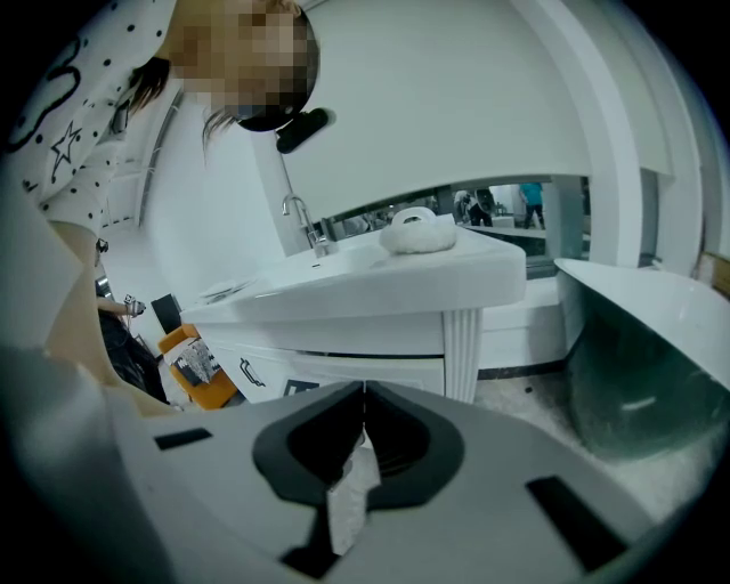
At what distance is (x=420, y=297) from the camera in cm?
15.8

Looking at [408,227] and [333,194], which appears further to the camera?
[333,194]

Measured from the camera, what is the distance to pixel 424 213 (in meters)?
0.32

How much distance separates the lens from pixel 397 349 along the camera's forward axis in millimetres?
242

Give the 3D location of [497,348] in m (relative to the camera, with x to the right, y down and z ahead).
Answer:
(0.605, 0.247, 0.667)

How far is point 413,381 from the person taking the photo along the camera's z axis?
250 mm

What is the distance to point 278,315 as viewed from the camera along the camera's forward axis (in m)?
0.24

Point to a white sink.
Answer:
[375,281]

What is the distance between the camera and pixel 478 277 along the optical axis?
13.3 centimetres

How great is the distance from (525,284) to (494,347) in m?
0.75

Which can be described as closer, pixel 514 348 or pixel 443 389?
pixel 443 389

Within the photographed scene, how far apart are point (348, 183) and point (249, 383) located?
38.32 inches

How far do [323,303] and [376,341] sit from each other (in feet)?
0.33

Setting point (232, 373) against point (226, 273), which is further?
point (226, 273)

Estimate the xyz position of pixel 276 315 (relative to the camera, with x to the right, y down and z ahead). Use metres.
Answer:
(-0.135, 0.031, 0.242)

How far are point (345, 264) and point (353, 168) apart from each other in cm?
49.9

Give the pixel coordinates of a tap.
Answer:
(321, 244)

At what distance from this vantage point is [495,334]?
647mm

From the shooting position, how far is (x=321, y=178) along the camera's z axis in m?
0.75
